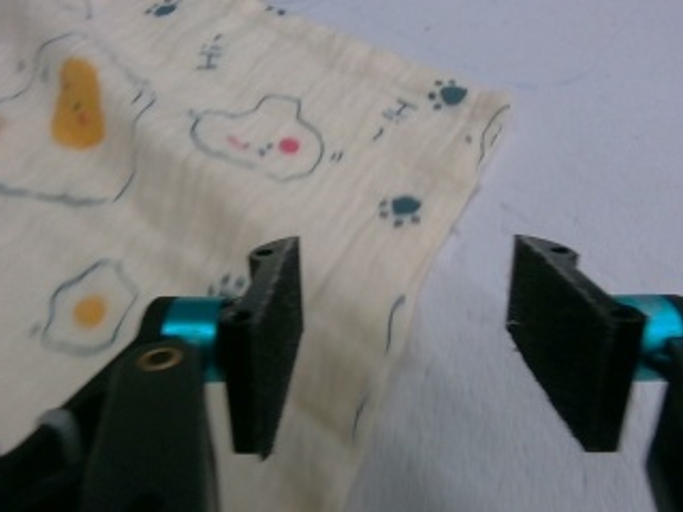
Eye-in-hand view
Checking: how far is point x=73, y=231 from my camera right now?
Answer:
6.3 in.
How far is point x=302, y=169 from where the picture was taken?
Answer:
6.9 in.
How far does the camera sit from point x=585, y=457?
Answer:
4.8 in.
